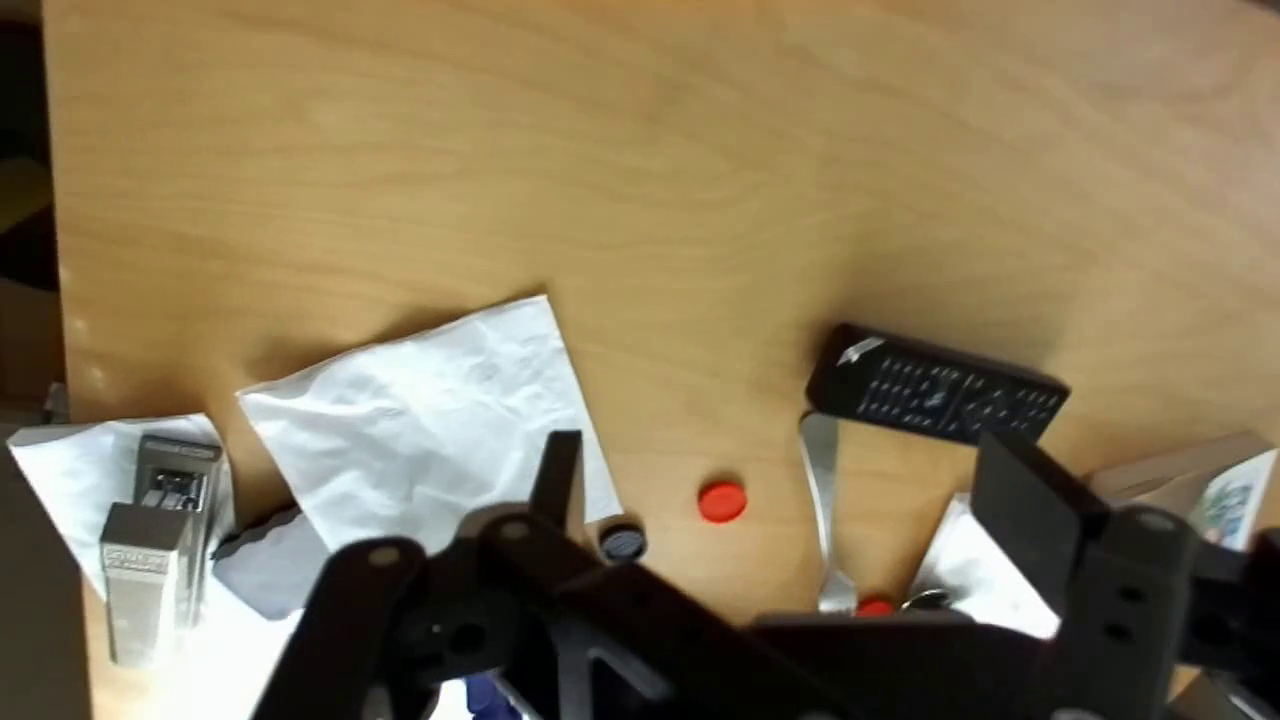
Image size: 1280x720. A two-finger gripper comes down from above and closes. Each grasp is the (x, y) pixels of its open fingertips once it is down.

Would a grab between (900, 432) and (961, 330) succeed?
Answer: Yes

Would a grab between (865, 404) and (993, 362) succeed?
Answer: No

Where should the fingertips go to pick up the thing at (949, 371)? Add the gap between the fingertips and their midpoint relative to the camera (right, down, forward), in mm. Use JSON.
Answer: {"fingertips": [[901, 437], [960, 324]], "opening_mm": 82, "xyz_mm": [174, 12, 449]}

